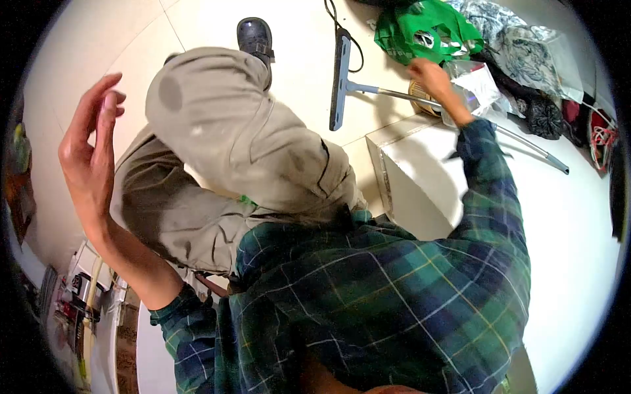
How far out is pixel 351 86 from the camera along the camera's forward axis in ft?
1.915

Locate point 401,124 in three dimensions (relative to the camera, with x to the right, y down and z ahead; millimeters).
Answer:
(348, -274, 744)

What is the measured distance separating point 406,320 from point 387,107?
0.770 m

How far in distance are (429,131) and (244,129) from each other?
2.405 ft

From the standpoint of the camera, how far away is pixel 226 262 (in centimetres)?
35.8

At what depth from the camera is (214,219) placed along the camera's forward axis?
0.324 metres

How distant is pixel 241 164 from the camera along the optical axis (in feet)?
0.643

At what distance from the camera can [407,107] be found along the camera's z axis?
2.431 feet

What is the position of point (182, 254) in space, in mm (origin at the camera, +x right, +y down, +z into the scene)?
(-212, 99, 257)

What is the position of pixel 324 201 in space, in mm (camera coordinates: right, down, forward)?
(12, 16, 319)

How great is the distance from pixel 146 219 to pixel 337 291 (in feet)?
0.914

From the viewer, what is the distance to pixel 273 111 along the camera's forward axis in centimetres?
20.8

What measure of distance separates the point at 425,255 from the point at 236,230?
1.041 feet

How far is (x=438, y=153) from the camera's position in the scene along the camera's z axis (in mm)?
591

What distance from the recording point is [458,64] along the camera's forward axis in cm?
42.9

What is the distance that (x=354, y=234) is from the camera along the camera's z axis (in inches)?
11.20
